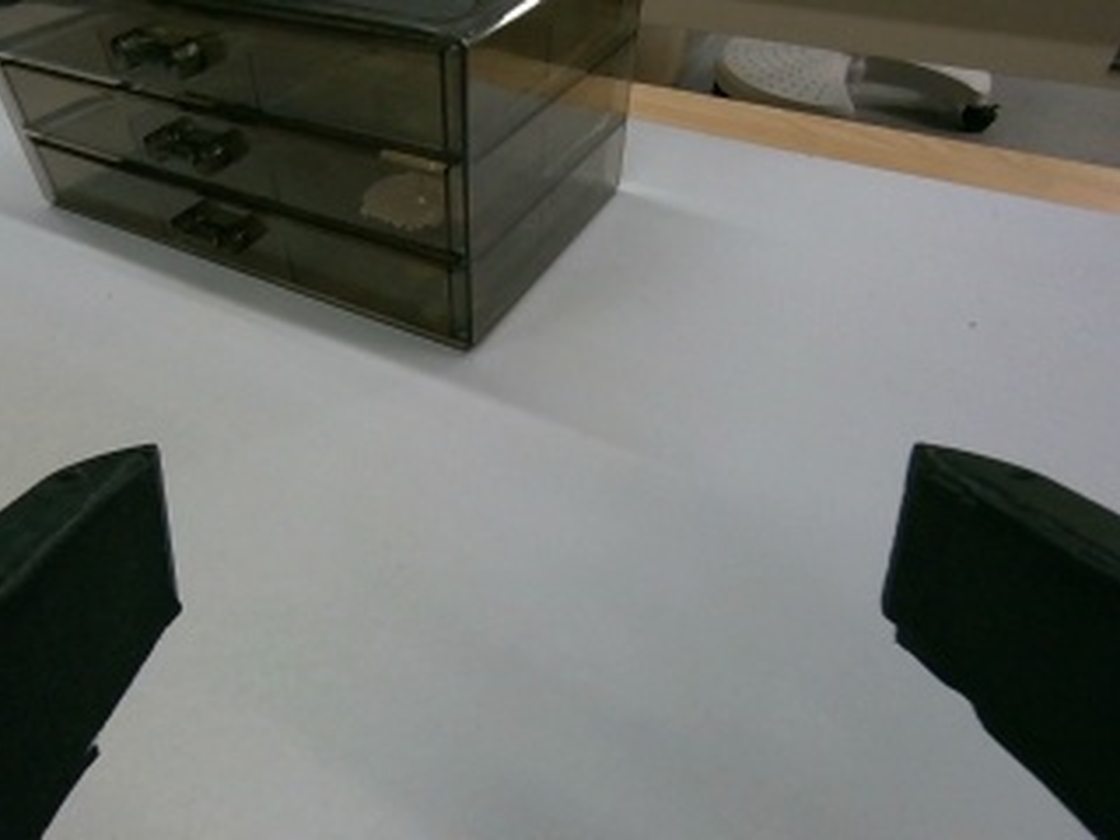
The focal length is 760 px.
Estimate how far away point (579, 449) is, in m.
0.232
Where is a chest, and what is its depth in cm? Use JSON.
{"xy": [316, 141], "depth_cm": 24.4}
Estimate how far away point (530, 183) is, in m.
0.259
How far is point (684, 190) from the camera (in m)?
0.342
